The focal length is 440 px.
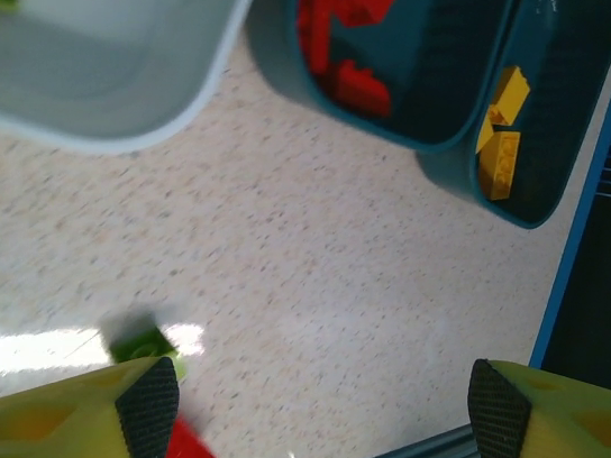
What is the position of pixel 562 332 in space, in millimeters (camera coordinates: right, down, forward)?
(388, 157, 649)

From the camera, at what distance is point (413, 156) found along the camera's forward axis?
36.4 cm

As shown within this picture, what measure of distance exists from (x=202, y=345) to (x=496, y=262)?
35.1 cm

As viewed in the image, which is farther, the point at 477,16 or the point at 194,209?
the point at 477,16

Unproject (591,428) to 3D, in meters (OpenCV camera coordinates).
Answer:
(0.044, 0.031, 0.066)

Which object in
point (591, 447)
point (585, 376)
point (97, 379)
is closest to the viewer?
point (591, 447)

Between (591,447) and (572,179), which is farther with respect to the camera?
(572,179)

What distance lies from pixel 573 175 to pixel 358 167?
383mm

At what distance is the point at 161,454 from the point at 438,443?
1.675ft

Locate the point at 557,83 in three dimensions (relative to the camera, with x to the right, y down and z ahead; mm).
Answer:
(248, -143, 418)

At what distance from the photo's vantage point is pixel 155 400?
8.4 centimetres

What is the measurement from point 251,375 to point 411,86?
0.811 ft

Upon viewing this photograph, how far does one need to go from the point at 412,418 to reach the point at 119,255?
14.37 inches

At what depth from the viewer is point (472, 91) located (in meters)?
0.294

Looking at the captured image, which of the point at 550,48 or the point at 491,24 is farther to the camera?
the point at 550,48

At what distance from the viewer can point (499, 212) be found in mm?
341

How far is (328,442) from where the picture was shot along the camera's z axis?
39.4 centimetres

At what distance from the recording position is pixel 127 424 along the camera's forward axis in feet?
0.239

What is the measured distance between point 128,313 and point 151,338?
2.1cm

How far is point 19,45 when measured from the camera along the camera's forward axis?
0.192m

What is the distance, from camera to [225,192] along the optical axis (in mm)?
272

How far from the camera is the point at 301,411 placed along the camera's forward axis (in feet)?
1.189

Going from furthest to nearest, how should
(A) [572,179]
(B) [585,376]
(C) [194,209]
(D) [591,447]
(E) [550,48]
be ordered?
(B) [585,376], (A) [572,179], (E) [550,48], (C) [194,209], (D) [591,447]
